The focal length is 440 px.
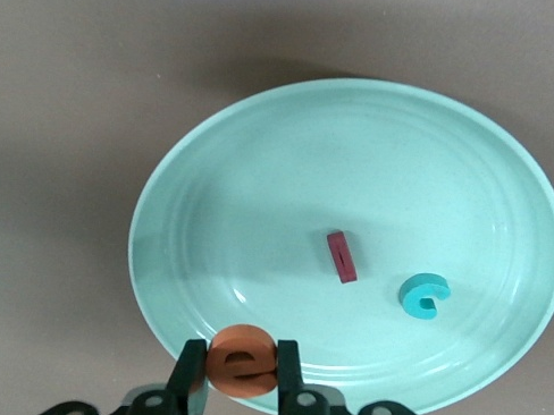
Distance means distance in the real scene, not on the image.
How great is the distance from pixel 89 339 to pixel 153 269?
0.327ft

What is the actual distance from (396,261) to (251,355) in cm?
10.0

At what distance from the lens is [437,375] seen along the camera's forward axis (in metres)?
0.242

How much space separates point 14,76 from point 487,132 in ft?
0.659

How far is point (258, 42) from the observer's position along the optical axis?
0.177 m

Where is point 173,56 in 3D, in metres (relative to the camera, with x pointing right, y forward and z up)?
(-0.044, 0.182, 0.064)

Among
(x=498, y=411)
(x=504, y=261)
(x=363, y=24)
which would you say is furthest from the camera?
(x=498, y=411)

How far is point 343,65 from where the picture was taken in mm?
180

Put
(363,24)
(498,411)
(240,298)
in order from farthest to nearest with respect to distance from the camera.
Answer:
(498,411) → (240,298) → (363,24)

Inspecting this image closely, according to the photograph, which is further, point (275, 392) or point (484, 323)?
point (275, 392)

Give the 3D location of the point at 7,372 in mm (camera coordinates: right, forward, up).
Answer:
(-186, 299, -114)

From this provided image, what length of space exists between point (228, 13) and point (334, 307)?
0.509 feet

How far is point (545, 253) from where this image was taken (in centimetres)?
19.3

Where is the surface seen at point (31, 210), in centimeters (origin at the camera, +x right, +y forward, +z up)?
(-12.9, 22.8, -0.1)

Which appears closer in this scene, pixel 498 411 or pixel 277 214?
pixel 277 214

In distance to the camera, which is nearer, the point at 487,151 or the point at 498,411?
the point at 487,151

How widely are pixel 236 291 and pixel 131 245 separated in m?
0.065

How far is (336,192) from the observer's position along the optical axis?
0.668 ft

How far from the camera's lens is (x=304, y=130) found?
18.7 cm

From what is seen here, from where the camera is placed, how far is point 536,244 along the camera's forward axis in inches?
7.66

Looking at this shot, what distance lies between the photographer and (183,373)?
135 mm

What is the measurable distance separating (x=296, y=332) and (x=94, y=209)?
0.128 metres

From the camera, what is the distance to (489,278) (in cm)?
21.7
